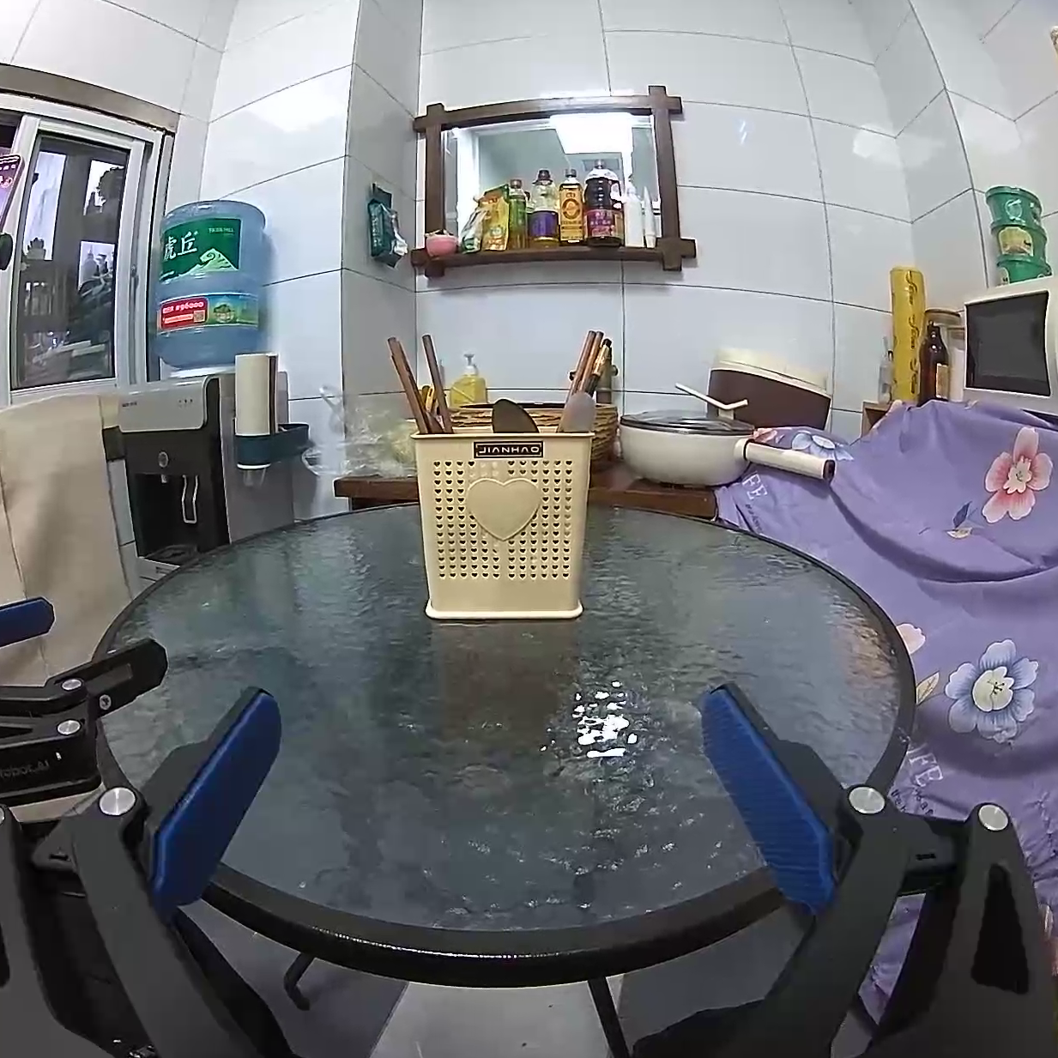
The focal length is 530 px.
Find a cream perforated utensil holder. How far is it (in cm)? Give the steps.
Location: (501, 503)
Endpoints: (502, 434), (502, 618)
Size in the image = 618 − 434 = 184 px
Real size ≈ 15.5 cm
Depth = focal length × real size ÷ size in the image = 530 × 15.5 ÷ 184 = 44.6 cm
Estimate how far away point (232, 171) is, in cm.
105.9
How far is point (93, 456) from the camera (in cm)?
96.5
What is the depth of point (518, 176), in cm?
126.9
